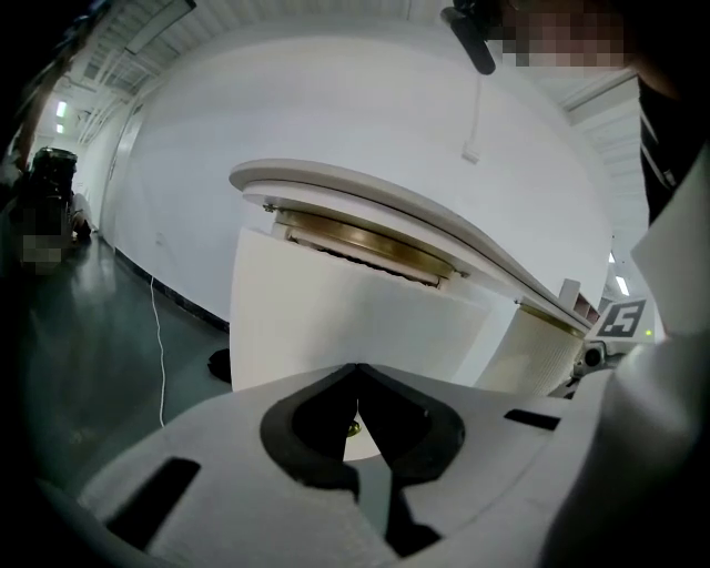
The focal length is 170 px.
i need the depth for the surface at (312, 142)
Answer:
About 63.9 cm.
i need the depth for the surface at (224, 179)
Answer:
About 68.3 cm.
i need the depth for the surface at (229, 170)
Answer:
About 67.2 cm.
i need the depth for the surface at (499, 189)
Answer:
About 63.6 cm.
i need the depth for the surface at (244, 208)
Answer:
About 71.5 cm.
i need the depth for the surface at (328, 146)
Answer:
About 64.2 cm.
